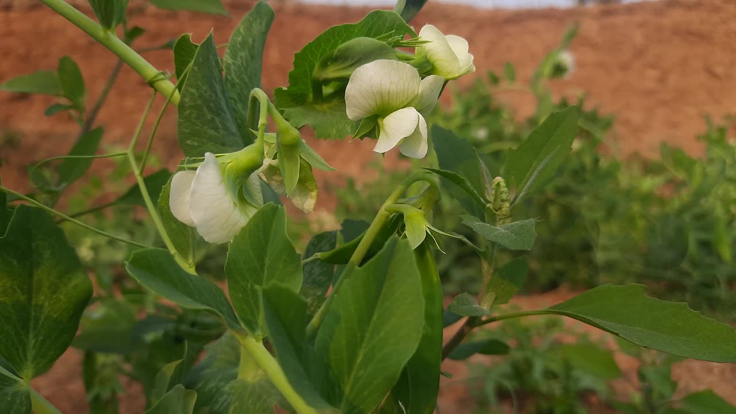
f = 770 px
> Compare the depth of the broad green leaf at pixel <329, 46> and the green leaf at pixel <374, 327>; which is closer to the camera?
Of the broad green leaf at pixel <329, 46> and the green leaf at pixel <374, 327>, the shallower in depth is the green leaf.
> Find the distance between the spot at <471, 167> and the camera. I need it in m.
The estimated depth of the spot at <471, 167> from the camera is 0.252 m.
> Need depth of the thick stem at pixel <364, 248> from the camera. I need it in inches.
Relative to the camera, the thick stem at pixel <364, 248> sits at a depth of 8.1 in.
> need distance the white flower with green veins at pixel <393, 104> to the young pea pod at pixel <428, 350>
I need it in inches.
From the white flower with green veins at pixel <393, 104> to the young pea pod at pixel <428, 350> it is 2.7 in.
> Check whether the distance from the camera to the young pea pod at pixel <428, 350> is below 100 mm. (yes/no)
No.
